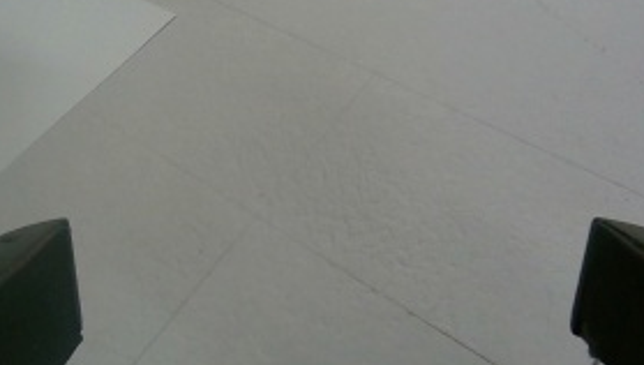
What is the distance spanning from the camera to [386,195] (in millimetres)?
205

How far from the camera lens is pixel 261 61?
0.803ft

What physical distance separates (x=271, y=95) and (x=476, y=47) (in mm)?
101

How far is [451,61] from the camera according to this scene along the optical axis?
0.802ft

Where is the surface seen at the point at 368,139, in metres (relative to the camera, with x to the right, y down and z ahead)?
(0.019, -0.018, 0.220)

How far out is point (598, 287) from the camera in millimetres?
88

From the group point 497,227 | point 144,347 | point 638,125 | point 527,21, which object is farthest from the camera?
point 527,21

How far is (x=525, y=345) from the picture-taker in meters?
0.174

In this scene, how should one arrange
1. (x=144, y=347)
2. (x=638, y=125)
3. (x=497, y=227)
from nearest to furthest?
(x=144, y=347)
(x=497, y=227)
(x=638, y=125)

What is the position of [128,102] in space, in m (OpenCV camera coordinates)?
(-0.092, -0.038, 0.231)

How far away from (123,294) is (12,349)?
0.127 meters

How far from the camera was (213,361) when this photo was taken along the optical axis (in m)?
0.169

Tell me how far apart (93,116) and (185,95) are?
0.044 meters

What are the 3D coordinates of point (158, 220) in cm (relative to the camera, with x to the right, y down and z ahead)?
(-6.7, 1.5, 19.8)

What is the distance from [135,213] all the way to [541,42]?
0.203 m

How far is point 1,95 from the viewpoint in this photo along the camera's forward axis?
23.3 centimetres

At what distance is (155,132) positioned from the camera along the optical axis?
0.221 m

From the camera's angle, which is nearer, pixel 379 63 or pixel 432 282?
pixel 432 282

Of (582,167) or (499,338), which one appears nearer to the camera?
(499,338)

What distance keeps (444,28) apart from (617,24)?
82 mm

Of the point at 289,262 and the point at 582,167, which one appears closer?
the point at 289,262

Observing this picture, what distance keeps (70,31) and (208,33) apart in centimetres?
7.5

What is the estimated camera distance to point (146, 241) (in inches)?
7.61
